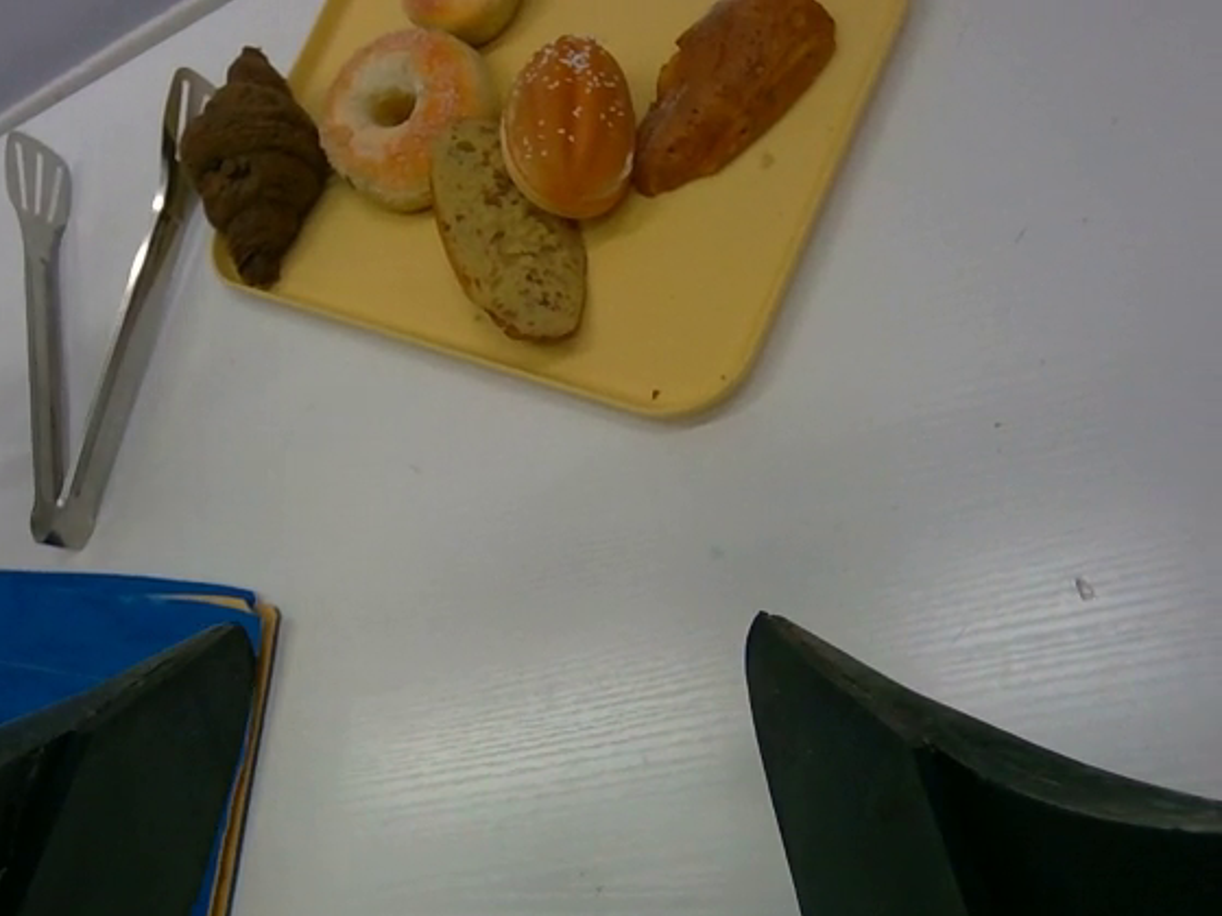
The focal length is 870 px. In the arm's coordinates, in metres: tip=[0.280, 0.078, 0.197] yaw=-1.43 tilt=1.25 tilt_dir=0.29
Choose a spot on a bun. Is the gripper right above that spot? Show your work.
Bun: pixel (570, 112)
Where the gripper would land: (728, 733)
Error right in the picture ≈ -0.024 m
Error up in the picture ≈ 0.227 m
Picture right, in the arm's axes = (cos(yaw), sin(yaw)) = (cos(-1.43), sin(-1.43)) = (0.140, -0.990)
Picture up, in the arm's axes = (-sin(yaw), cos(yaw)) = (0.990, 0.140)
Move = error right × picture right + error up × picture up = -0.024 × (0.140, -0.990) + 0.227 × (0.990, 0.140) = (0.221, 0.056) m
Goal = tip + move = (0.280, 0.078) + (0.221, 0.056) = (0.501, 0.134) m
Distance to move = √(0.221² + 0.056²) = 0.228 m
Lined up (within 0.02 m)? 0.228 ≥ 0.02, so no
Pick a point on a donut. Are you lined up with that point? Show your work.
Donut: pixel (415, 79)
Where the gripper would land: (728, 733)
Error right in the picture ≈ -0.102 m
Error up in the picture ≈ 0.288 m
Picture right, in the arm's axes = (cos(yaw), sin(yaw)) = (cos(-1.43), sin(-1.43)) = (0.140, -0.990)
Picture up, in the arm's axes = (-sin(yaw), cos(yaw)) = (0.990, 0.140)
Move = error right × picture right + error up × picture up = -0.102 × (0.140, -0.990) + 0.288 × (0.990, 0.140) = (0.271, 0.141) m
Goal = tip + move = (0.280, 0.078) + (0.271, 0.141) = (0.551, 0.219) m
Distance to move = √(0.271² + 0.141²) = 0.305 m
Lined up (within 0.02 m)? 0.305 ≥ 0.02, so no
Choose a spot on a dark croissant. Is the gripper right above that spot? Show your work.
Dark croissant: pixel (254, 160)
Where the gripper would land: (728, 733)
Error right in the picture ≈ -0.187 m
Error up in the picture ≈ 0.271 m
Picture right, in the arm's axes = (cos(yaw), sin(yaw)) = (cos(-1.43), sin(-1.43)) = (0.140, -0.990)
Picture up, in the arm's axes = (-sin(yaw), cos(yaw)) = (0.990, 0.140)
Move = error right × picture right + error up × picture up = -0.187 × (0.140, -0.990) + 0.271 × (0.990, 0.140) = (0.242, 0.223) m
Goal = tip + move = (0.280, 0.078) + (0.242, 0.223) = (0.522, 0.301) m
Distance to move = √(0.242² + 0.223²) = 0.329 m
Lined up (within 0.02 m)? 0.329 ≥ 0.02, so no
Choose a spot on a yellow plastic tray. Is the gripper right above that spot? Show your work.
Yellow plastic tray: pixel (690, 264)
Where the gripper would land: (728, 733)
Error right in the picture ≈ 0.004 m
Error up in the picture ≈ 0.181 m
Picture right, in the arm's axes = (cos(yaw), sin(yaw)) = (cos(-1.43), sin(-1.43)) = (0.140, -0.990)
Picture up, in the arm's axes = (-sin(yaw), cos(yaw)) = (0.990, 0.140)
Move = error right × picture right + error up × picture up = 0.004 × (0.140, -0.990) + 0.181 × (0.990, 0.140) = (0.180, 0.021) m
Goal = tip + move = (0.280, 0.078) + (0.180, 0.021) = (0.460, 0.099) m
Distance to move = √(0.180² + 0.021²) = 0.181 m
Lined up (within 0.02 m)? 0.181 ≥ 0.02, so no
